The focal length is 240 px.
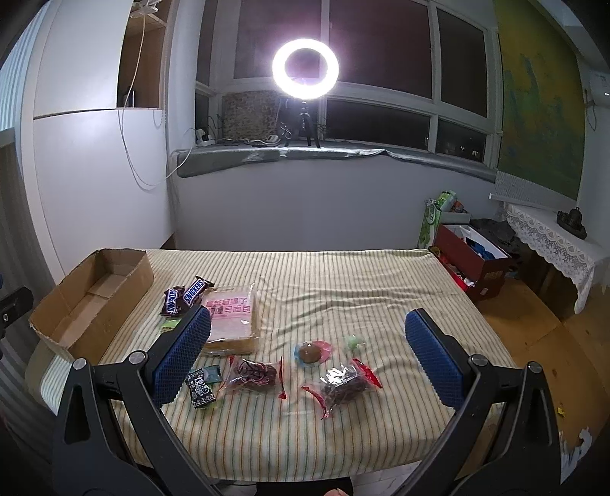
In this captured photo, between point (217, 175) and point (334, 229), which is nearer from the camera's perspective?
point (217, 175)

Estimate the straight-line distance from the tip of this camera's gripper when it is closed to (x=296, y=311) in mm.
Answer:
232

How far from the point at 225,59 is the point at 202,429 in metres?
1.77

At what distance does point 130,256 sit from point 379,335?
466 millimetres

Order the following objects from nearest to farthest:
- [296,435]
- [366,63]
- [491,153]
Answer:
[296,435] → [366,63] → [491,153]

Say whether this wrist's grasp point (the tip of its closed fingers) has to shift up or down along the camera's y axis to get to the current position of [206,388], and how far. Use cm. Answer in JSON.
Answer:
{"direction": "down", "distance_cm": 12.5}

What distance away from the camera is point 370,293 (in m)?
0.39

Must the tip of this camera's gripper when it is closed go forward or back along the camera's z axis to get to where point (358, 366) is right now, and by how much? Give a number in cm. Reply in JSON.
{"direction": "forward", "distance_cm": 11.5}

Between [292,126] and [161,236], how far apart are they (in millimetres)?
1025

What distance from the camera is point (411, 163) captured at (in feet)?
2.78

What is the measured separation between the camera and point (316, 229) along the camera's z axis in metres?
0.95

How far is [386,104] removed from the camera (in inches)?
54.35

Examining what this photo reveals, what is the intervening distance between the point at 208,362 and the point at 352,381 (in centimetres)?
17.7

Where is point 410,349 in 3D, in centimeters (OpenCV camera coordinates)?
(14.2, 14.8, 27.6)

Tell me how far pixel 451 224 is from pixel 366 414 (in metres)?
0.90

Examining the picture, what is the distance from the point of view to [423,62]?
1.23m

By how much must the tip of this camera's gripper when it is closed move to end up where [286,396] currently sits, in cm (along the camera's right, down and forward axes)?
(-2.3, 13.5, 8.9)

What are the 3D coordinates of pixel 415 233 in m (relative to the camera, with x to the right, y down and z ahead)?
(0.502, -0.036, 0.997)

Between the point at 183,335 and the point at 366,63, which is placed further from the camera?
the point at 366,63

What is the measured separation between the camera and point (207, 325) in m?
0.10

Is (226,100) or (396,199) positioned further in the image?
(226,100)

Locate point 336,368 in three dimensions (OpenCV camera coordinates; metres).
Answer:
(0.036, 0.155, 0.255)

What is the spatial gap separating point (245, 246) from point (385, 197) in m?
0.61

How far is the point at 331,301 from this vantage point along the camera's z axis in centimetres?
36.8

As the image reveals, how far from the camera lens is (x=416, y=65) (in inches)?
49.01

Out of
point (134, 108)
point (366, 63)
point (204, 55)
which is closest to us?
point (134, 108)

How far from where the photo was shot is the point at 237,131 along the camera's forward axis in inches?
52.52
